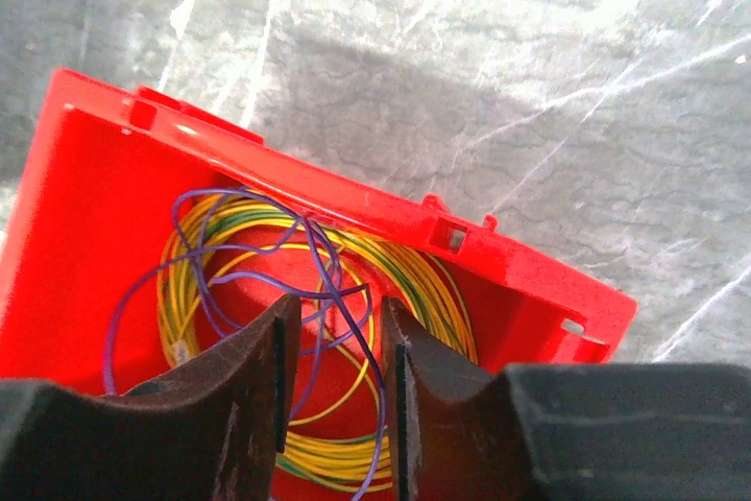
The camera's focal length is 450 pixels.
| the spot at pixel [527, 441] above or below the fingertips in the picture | below |
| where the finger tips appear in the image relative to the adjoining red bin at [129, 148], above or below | below |
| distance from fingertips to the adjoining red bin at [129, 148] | 9cm |
